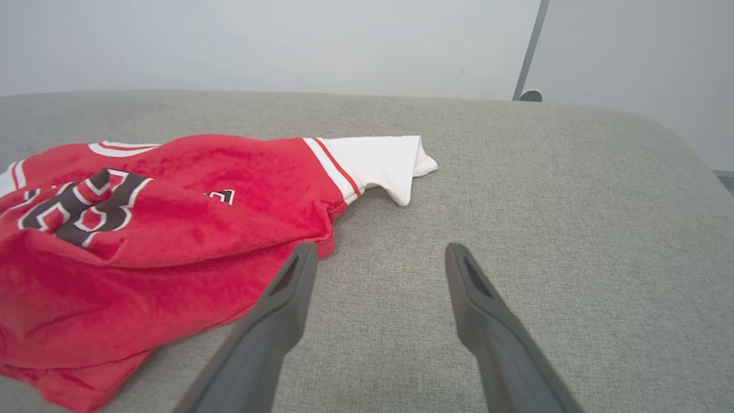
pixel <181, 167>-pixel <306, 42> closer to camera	Pixel <181, 167>
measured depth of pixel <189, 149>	27.5 cm
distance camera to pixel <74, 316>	18.4 cm
